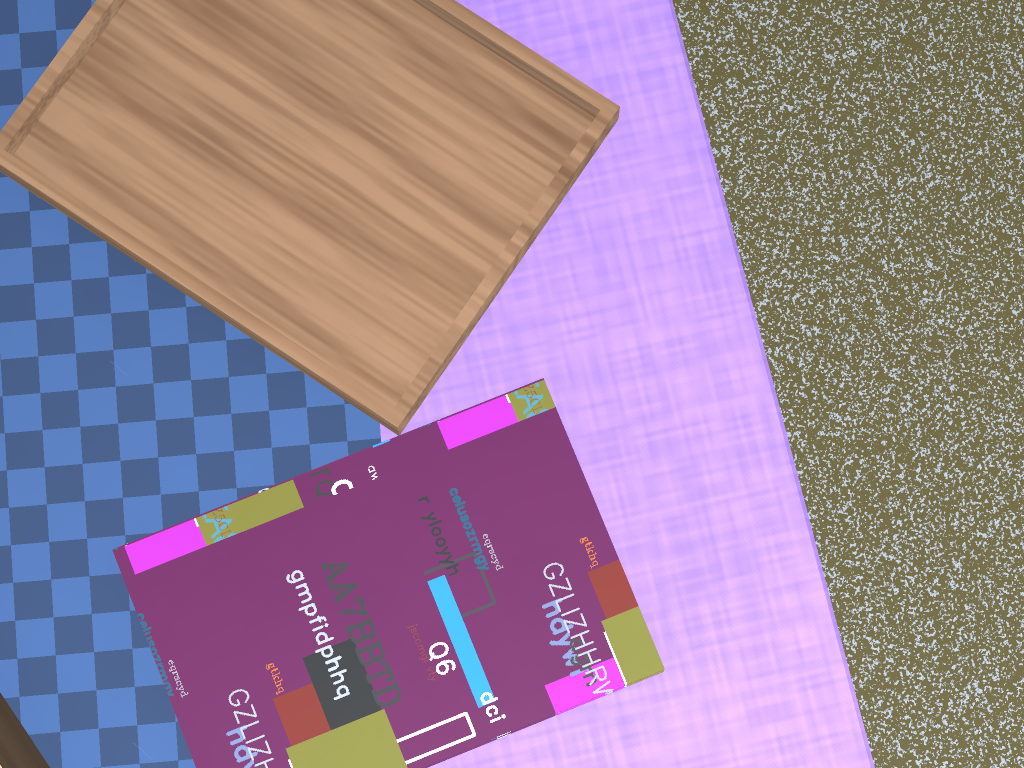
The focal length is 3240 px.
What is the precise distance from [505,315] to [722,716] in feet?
0.66

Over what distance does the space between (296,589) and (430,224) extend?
17.3 centimetres

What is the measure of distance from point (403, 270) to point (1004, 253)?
3.122 ft

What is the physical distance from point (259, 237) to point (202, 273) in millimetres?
30

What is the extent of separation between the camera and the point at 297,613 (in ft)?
4.56

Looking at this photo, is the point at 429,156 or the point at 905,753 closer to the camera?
the point at 429,156

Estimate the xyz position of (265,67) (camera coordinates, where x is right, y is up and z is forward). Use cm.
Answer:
(-11.0, 14.1, 144.7)

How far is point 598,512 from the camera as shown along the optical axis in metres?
1.40

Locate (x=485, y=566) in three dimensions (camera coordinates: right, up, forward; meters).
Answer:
(-0.011, -0.079, 1.395)

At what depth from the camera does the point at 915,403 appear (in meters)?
2.27

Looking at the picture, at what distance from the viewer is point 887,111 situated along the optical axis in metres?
2.31

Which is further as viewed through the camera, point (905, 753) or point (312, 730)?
point (905, 753)

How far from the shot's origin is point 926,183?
2.30m

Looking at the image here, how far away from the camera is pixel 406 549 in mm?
1397

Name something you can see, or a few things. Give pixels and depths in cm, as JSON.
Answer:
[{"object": "book", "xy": [393, 600], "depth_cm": 139.2}]

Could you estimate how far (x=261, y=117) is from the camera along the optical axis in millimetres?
1443

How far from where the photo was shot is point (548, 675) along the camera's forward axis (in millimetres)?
1385
